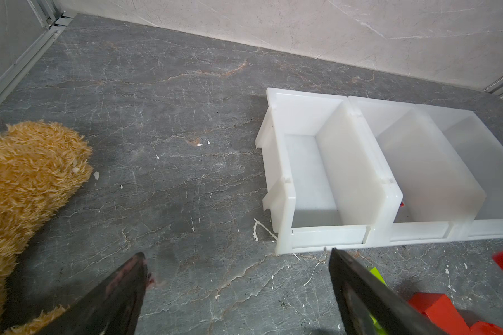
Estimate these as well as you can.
**Question:** What's the remaining forward stroke to the brown plush toy @ (x=31, y=168)? No need to be exact. Spell it out.
**Answer:** six centimetres

**Question:** What is the lateral distance, with direction, from the gripper tips to the brown plush toy @ (x=31, y=168)? No need to be exact. Spell it out.
**Answer:** sixteen centimetres to the left

**Question:** how much up/down does the arm need to go, in the tool frame, to face the brown plush toy @ (x=31, y=168) straight on
No need to be exact. Spell it out.
**Answer:** two centimetres up

